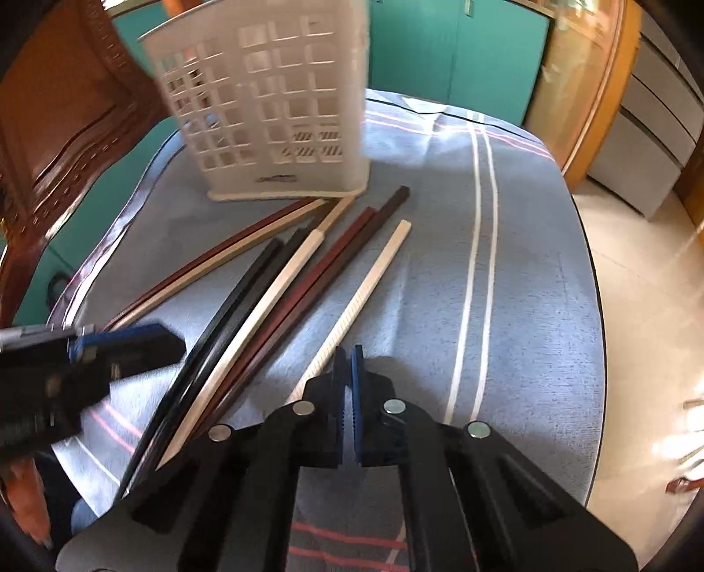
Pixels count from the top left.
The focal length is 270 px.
the blue striped cloth near (528,264) distance from viewpoint (inches):
6
the blue striped cloth near (528,264) to the lone pale chopstick near (370,282) straight line (inches):
4
the spot at pixel (397,122) camera distance (inches):
9
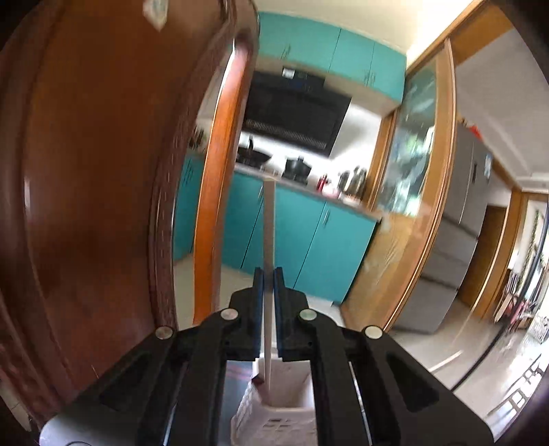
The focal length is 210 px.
the spot at pixel (335,226) distance from viewpoint (inches):
55
the spot at pixel (335,226) to the spot at pixel (370,128) straight line (inches):
44
the spot at pixel (306,279) camera distance (inches):
59
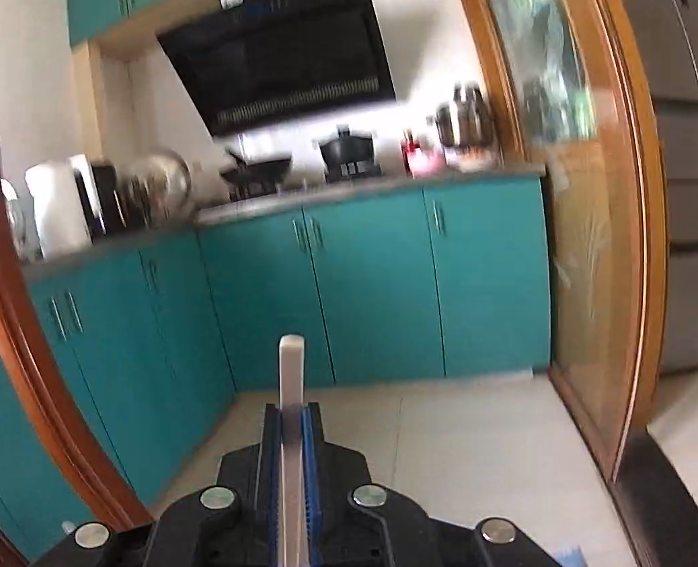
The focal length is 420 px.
the spot at pixel (354,162) distance from viewpoint (inches):
61
the spot at pixel (211,404) to the spot at pixel (528,149) straight line (inches):
60
the spot at pixel (332,503) camera distance (inches):
3
